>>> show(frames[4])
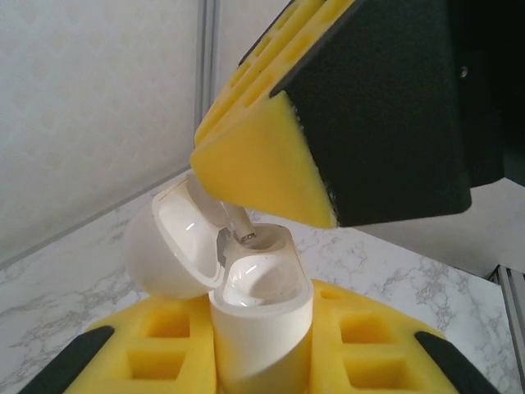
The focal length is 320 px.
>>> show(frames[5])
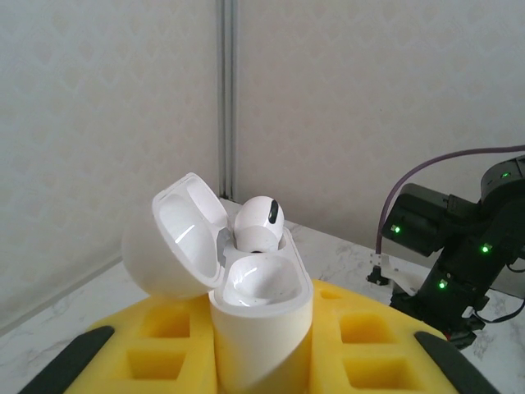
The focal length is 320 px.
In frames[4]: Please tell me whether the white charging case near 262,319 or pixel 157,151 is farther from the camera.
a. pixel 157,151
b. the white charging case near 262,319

a

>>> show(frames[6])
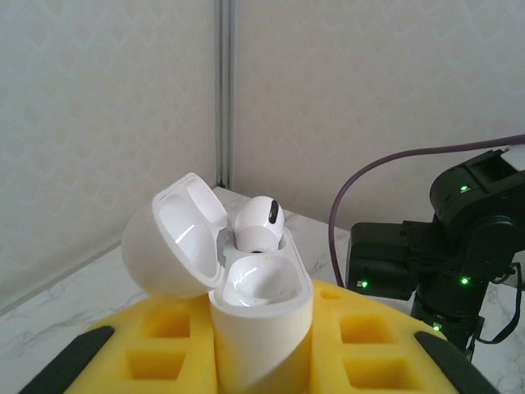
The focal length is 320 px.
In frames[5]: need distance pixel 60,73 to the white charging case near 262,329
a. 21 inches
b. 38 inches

a

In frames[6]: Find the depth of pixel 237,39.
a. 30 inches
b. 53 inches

a

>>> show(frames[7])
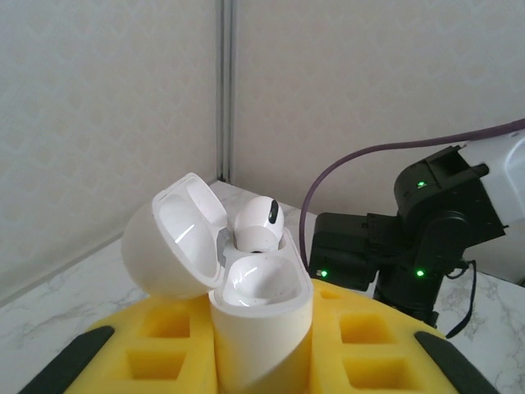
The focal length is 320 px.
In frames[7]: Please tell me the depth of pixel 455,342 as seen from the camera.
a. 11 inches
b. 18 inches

b

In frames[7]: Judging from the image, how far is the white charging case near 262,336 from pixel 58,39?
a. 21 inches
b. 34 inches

a

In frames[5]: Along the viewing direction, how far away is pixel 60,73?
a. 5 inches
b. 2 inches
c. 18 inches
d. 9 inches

c

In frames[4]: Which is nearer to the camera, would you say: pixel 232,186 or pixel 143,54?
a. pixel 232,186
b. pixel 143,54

a

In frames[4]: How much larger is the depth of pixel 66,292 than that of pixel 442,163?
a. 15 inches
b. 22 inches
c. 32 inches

a

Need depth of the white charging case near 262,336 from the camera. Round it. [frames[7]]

2 inches

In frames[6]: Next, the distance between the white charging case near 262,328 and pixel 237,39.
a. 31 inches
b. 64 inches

a

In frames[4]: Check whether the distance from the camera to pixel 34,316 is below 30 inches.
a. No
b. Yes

b

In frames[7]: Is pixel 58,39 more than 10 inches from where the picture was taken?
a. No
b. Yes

b

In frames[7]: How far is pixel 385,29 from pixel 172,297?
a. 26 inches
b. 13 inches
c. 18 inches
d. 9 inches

a

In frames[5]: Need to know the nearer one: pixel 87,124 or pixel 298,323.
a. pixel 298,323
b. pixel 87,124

a

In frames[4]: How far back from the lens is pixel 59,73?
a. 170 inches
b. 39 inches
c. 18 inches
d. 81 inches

c

